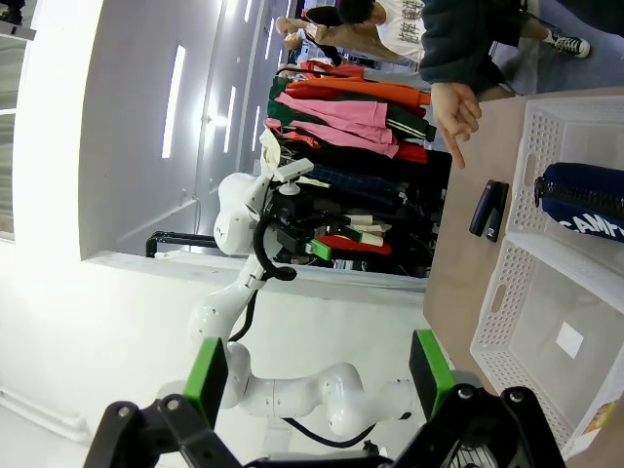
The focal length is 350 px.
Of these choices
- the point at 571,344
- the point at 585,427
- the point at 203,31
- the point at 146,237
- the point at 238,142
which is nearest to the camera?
the point at 585,427

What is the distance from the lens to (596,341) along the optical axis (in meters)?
0.34

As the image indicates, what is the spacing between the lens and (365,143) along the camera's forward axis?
1.72 meters

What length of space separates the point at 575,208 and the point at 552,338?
211 mm

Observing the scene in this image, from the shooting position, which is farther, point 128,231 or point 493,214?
point 128,231

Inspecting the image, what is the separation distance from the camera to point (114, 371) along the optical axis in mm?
1901

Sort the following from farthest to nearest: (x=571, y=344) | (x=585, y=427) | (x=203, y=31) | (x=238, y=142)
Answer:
(x=238, y=142)
(x=203, y=31)
(x=571, y=344)
(x=585, y=427)

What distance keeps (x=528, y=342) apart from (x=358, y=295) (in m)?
1.54

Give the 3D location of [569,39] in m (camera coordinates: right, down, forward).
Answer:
(1.179, -0.919, 1.125)

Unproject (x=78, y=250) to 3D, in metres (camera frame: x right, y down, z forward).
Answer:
(-1.359, 0.061, 1.743)

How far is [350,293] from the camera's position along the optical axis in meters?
2.02

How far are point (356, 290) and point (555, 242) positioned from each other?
1.68 m

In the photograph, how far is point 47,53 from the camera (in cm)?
145.5

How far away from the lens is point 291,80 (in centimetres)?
206.9

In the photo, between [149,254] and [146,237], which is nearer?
[149,254]

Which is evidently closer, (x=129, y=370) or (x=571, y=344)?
(x=571, y=344)

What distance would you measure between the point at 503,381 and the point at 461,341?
0.27 m

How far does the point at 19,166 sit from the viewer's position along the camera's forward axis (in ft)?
5.23

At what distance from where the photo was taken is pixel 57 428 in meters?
1.94

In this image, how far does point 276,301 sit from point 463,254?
1310mm

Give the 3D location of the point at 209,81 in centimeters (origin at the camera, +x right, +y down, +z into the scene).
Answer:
(-116.4, -177.1, 359.1)

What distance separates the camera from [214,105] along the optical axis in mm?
3923

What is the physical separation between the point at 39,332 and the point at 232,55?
3938 mm
